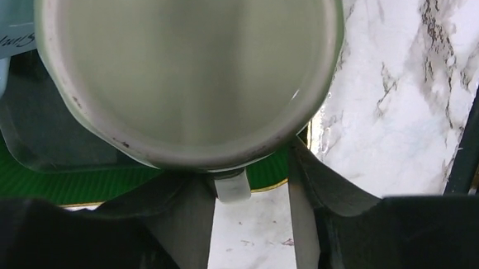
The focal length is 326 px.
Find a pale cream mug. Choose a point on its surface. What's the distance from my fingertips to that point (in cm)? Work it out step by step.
Where the fingertips would meet: at (253, 144), depth ≈ 14.9 cm
Pale cream mug: at (186, 25), depth ≈ 10.0 cm
Ahead = object depth - fingertip depth = 10.0 - 14.9 = -4.9 cm
Right of the fingertips ≈ -1.9 cm
Down from the fingertips ≈ -4.3 cm
Distance = √(ahead² + right² + down²) = √((-4.9)² + (-1.9)² + (-4.3)²) = 6.8 cm
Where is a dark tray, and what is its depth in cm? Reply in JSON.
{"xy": [74, 182], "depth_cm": 18.7}
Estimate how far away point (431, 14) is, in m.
0.182
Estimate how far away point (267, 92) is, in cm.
10.7
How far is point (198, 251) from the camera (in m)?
0.102
